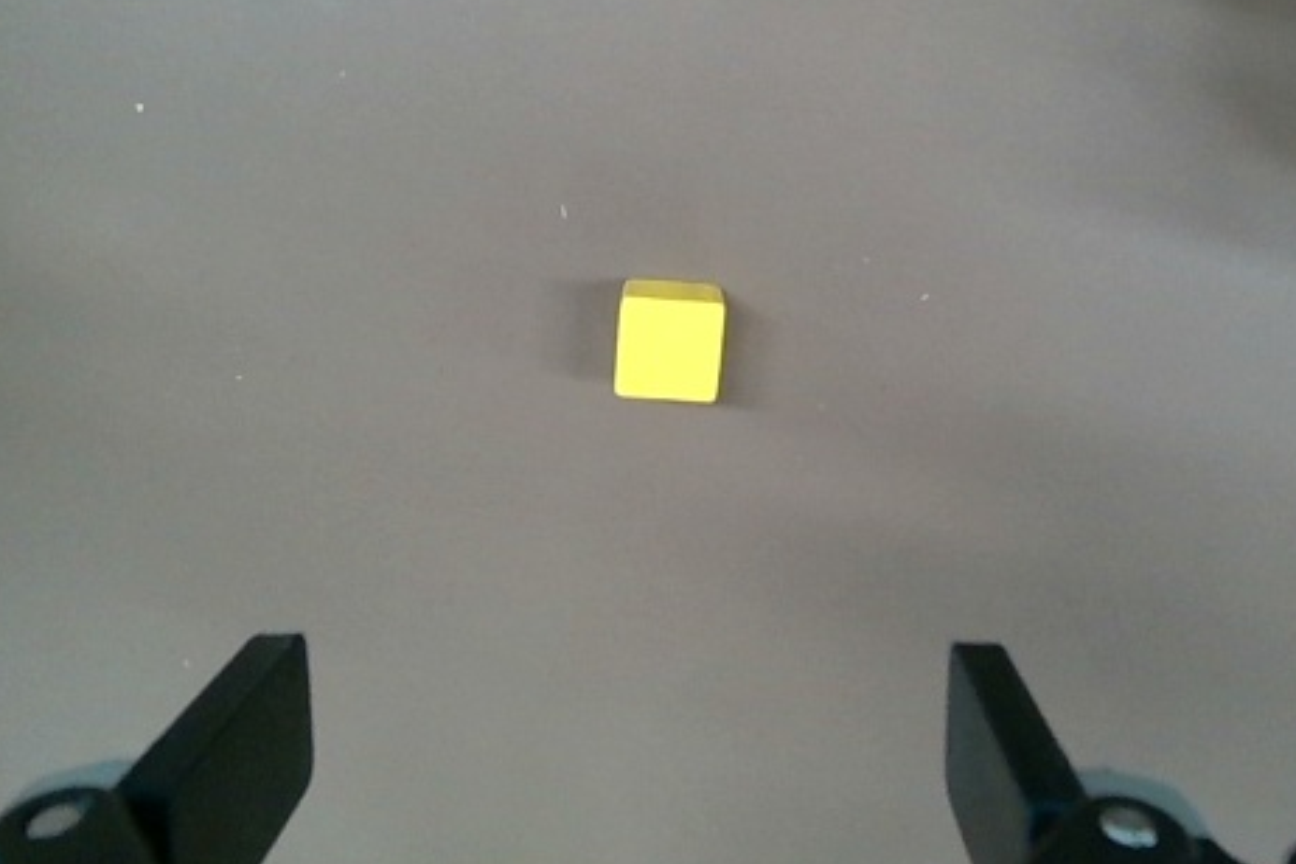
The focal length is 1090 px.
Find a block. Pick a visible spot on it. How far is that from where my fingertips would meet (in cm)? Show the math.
Where the fingertips would meet: at (639, 669), depth ≈ 16.4 cm
Block: at (669, 340), depth ≈ 52.4 cm
Forward = object depth - fingertip depth = 52.4 - 16.4 = 36.0 cm
Right of the fingertips ≈ -1.0 cm
Down from the fingertips ≈ -2.7 cm
Total distance = √(forward² + right² + down²) = √(36.0² + (-1.0)² + (-2.7)²) = 36.1 cm
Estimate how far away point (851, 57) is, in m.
0.55
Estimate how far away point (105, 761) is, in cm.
61.7
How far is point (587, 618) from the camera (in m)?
0.60
